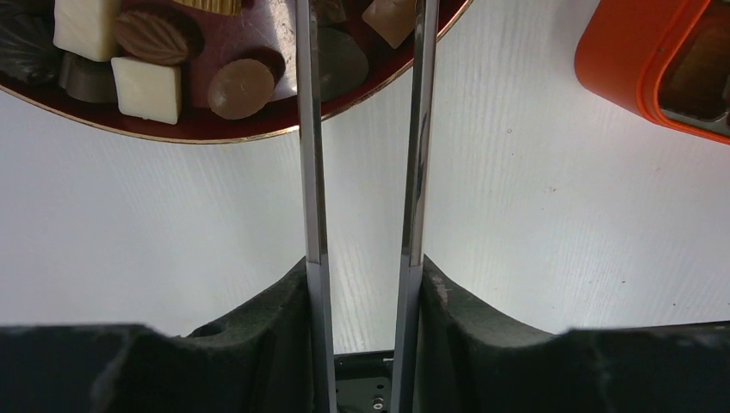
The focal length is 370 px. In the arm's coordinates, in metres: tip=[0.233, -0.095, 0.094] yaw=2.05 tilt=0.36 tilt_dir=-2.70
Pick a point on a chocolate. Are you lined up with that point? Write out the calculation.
Chocolate: pixel (158, 33)
Going straight down, the gripper lands at: (365, 168)
Error right in the picture ~ -0.090 m
Error up in the picture ~ 0.077 m
Picture right, in the arm's axes = (cos(yaw), sin(yaw)) = (cos(2.05), sin(2.05)) = (-0.461, 0.887)
Picture up, in the arm's axes = (-sin(yaw), cos(yaw)) = (-0.887, -0.461)
Move = error right * picture right + error up * picture up = -0.090 * (-0.461, 0.887) + 0.077 * (-0.887, -0.461) = (-0.027, -0.115) m
Target = tip + move = (0.233, -0.095) + (-0.027, -0.115) = (0.206, -0.210) m
Distance to move = sqrt((-0.027)**2 + (-0.115)**2) = 0.118 m
Lined up (within 0.02 m)? 0.118 >= 0.02, so no
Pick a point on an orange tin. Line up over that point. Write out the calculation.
Orange tin: pixel (642, 32)
Going straight down, the gripper lands at: (365, 168)
Error right in the picture ~ 0.113 m
Error up in the picture ~ 0.078 m
Picture right, in the arm's axes = (cos(yaw), sin(yaw)) = (cos(2.05), sin(2.05)) = (-0.461, 0.887)
Picture up, in the arm's axes = (-sin(yaw), cos(yaw)) = (-0.887, -0.461)
Move = error right * picture right + error up * picture up = 0.113 * (-0.461, 0.887) + 0.078 * (-0.887, -0.461) = (-0.121, 0.064) m
Target = tip + move = (0.233, -0.095) + (-0.121, 0.064) = (0.112, -0.031) m
Distance to move = sqrt((-0.121)**2 + 0.064**2) = 0.137 m
Lined up to begin with (within 0.02 m)? 0.137 >= 0.02, so no
